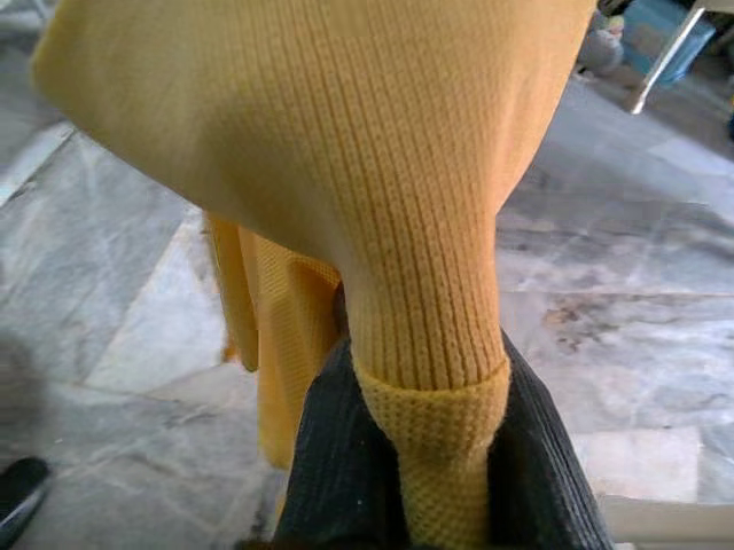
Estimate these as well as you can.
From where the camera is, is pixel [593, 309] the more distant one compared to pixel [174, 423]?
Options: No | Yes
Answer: Yes
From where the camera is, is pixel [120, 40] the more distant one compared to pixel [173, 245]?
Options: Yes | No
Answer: No
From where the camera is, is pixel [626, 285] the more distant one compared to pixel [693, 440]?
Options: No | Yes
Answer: Yes
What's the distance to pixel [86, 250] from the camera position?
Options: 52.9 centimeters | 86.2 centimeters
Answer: 86.2 centimeters
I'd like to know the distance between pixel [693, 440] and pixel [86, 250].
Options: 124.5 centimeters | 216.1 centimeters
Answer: 124.5 centimeters
